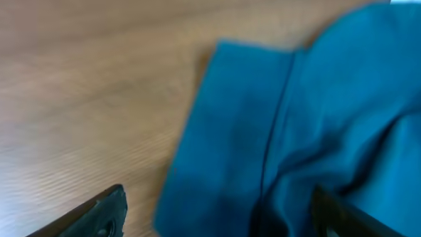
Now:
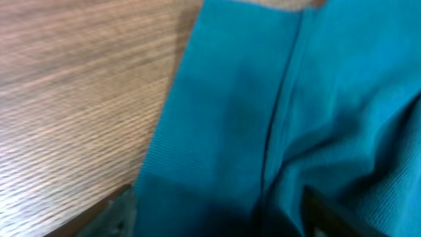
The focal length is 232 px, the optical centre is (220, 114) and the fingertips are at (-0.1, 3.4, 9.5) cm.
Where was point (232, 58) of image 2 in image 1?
[237, 88]
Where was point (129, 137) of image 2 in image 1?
[158, 149]
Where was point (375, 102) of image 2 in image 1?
[355, 125]
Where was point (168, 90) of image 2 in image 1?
[188, 113]
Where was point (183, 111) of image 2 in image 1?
[199, 129]
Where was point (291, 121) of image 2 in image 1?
[284, 141]
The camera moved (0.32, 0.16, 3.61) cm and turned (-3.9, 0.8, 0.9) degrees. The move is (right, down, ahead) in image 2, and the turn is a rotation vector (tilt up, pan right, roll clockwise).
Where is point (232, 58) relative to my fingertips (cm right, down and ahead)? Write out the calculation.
In image 1: (237, 88)
Lens distortion: small
Corrected for the turn = (237, 88) rotated by (3.9, -0.8, -0.9) degrees = (233, 72)
Shift in y = 72 - 58 = 14 px
Pixels from centre = 72 - 114 = -42 px
Depth = (focal length · move down - pixels from centre · move ahead) / shift = (232 · 0.16 - (-42) · 3.61) / 14 = (37.12 - (-151.62)) / 14 = 188.74 / 14 = 13.5 cm
Right of the camera = (x - centre x) · depth / focal length = (232 - 220) · 13.5 / 232 = 0.7 cm
Down from the camera = (y - centre y) · depth / focal length = (58 - 114) · 13.5 / 232 = -3.3 cm
Offset = (right, down, depth) - fingertips = (0.7, -3.3, 13.5) - (-0.1, 3.4, 9.5) = (0.8, -6.7, 4.0) cm
Is that point where the fingertips would close? no
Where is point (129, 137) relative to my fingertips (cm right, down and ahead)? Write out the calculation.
In image 1: (158, 149)
Lens distortion: small
Corrected for the turn = (158, 149) rotated by (3.9, -0.8, -0.9) degrees = (155, 134)
Shift in x = 155 - 129 = 26 px
Pixels from centre = 155 - 220 = -65 px
Depth = (focal length · move right - pixels from centre · move ahead) / shift = (232 · 0.32 - (-65) · 3.61) / 26 = (74.24 - (-234.65)) / 26 = 308.89 / 26 = 11.9 cm
Right of the camera = (x - centre x) · depth / focal length = (129 - 220) · 11.9 / 232 = -4.7 cm
Down from the camera = (y - centre y) · depth / focal length = (137 - 114) · 11.9 / 232 = 1.2 cm
Offset = (right, down, depth) - fingertips = (-4.7, 1.2, 11.9) - (-0.1, 3.4, 9.5) = (-4.6, -2.2, 2.4) cm
Is that point where the fingertips would close? no
